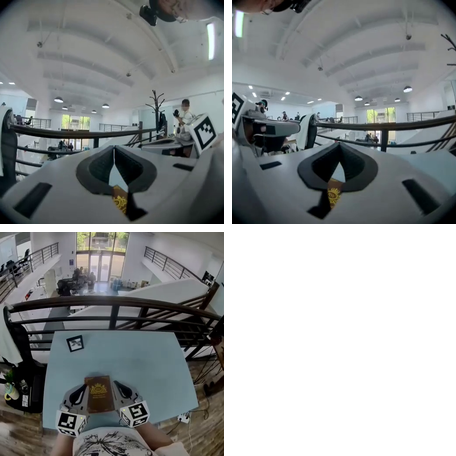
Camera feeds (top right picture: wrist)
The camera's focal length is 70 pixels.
depth at the point at [315, 88]: 3.23 m.
distant one of the point at [326, 97], the point at [392, 105]: The point at [392, 105].
range to the point at [315, 88]: 3.25 m.
the point at [324, 78] compared to the point at [290, 87], nearer: The point at [290, 87].
